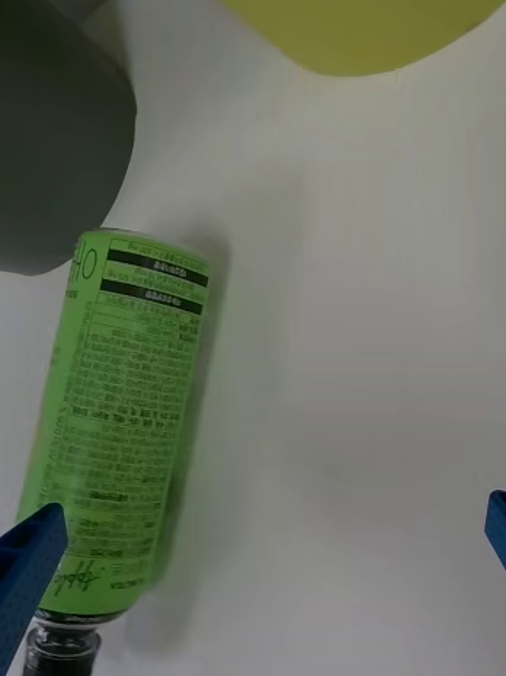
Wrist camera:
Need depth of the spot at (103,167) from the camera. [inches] 13.1
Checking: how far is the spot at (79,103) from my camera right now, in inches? 12.3
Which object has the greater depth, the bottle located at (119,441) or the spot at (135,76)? spot at (135,76)
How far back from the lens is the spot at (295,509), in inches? 9.4
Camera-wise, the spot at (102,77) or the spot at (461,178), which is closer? spot at (461,178)
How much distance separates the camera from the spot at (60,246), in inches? 13.6
